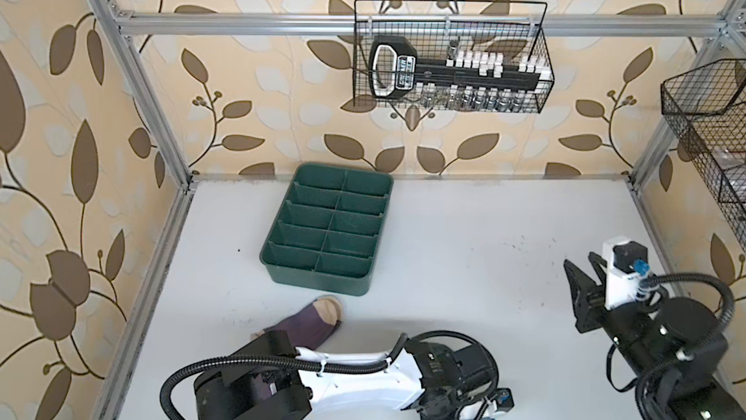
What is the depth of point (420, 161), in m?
1.24
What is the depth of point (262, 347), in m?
0.49
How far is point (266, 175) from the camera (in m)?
1.23
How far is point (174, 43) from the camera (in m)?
0.99
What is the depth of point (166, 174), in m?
1.21
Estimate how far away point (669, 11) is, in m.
0.92
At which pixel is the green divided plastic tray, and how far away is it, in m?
(326, 230), 1.038 m
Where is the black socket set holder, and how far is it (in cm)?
(463, 78), 84.7 cm
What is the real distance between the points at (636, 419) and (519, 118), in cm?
75.5
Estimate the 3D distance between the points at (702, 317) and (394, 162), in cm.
82.2
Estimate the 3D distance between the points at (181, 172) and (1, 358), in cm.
63.6
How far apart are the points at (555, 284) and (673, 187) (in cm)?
40.7
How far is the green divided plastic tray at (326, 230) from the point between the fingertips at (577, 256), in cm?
52.8
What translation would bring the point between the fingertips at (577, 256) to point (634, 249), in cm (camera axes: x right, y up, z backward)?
1.5, 1.7, 12.9
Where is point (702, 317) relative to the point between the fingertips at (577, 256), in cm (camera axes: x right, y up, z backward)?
5.6, -5.4, 19.1
